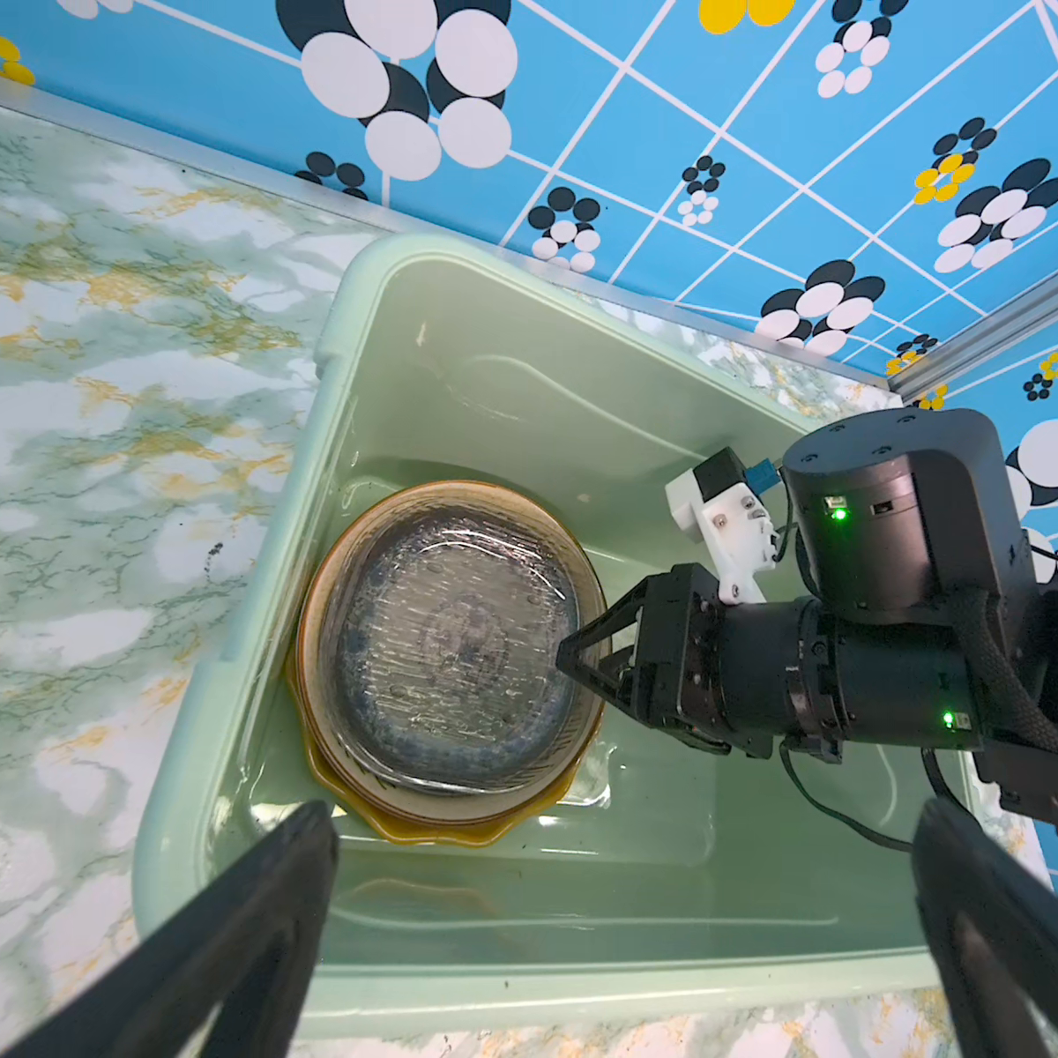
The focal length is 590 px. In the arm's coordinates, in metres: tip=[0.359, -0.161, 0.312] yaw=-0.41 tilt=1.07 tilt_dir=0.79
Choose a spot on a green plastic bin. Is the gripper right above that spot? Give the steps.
Green plastic bin: pixel (628, 942)
Spot straight below the gripper: (306, 834)
Error right in the picture ~ 0.090 m
Error up in the picture ~ -0.033 m
Picture right, in the arm's axes = (cos(yaw), sin(yaw)) = (cos(-0.41), sin(-0.41)) = (0.917, -0.399)
Picture up, in the arm's axes = (-sin(yaw), cos(yaw)) = (0.399, 0.917)
Move = error right * picture right + error up * picture up = 0.090 * (0.917, -0.399) + (-0.033) * (0.399, 0.917) = (0.069, -0.066) m
Target = tip + move = (0.359, -0.161) + (0.069, -0.066) = (0.428, -0.227) m
Distance to move = sqrt(0.069**2 + (-0.066)**2) = 0.095 m
Lined up (within 0.02 m)? 0.095 >= 0.02, so no
